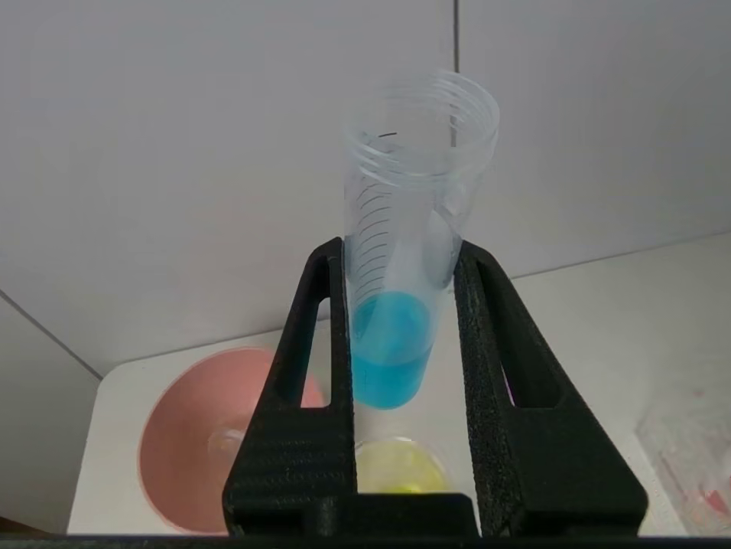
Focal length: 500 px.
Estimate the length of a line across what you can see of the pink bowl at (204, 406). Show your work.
Actual span ≈ 13.6 cm
Edge pixels: (172, 524), (219, 352)
Span in pixels = √((219 − 172)² + (524 − 352)²) = 178 px
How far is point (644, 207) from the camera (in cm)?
46.6
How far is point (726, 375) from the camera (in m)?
0.421
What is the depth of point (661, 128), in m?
0.396
